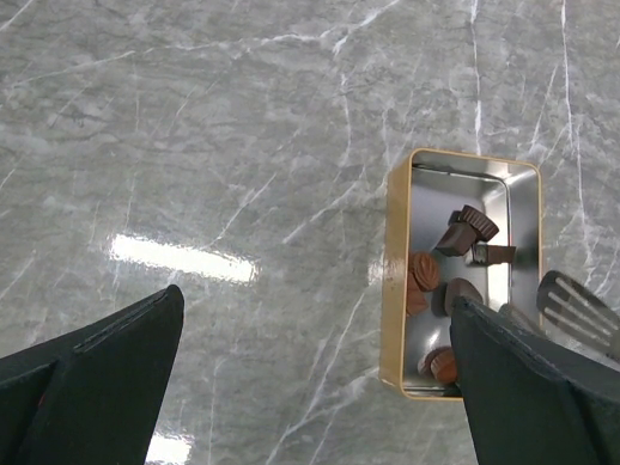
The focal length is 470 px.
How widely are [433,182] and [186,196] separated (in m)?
0.211

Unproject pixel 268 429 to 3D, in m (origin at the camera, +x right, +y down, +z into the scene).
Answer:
(-0.032, 0.152, 0.358)

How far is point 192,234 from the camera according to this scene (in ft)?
1.224

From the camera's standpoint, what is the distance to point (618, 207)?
440 millimetres

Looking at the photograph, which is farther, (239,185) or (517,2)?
(517,2)

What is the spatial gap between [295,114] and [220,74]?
69 millimetres

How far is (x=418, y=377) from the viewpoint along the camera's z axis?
381mm

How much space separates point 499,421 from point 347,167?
316mm

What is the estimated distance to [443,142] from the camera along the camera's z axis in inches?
16.58

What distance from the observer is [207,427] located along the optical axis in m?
0.351

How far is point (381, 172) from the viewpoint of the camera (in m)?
0.407

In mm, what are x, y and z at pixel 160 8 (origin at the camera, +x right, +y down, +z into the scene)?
(-124, -186, 400)

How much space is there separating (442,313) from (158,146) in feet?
0.890

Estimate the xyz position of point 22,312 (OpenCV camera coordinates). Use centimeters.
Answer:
(-20.8, 5.8, 34.5)

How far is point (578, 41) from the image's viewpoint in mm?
464

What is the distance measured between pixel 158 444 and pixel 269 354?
103 millimetres

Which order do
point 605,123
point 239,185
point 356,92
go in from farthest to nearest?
point 605,123 > point 356,92 > point 239,185

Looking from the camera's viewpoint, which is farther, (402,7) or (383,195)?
(402,7)

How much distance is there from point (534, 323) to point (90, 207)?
1.188 ft

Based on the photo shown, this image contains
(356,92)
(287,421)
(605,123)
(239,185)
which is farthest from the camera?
(605,123)

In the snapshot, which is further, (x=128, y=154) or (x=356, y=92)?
(x=356, y=92)

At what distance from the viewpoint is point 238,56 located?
0.404 metres

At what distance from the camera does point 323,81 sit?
412 mm
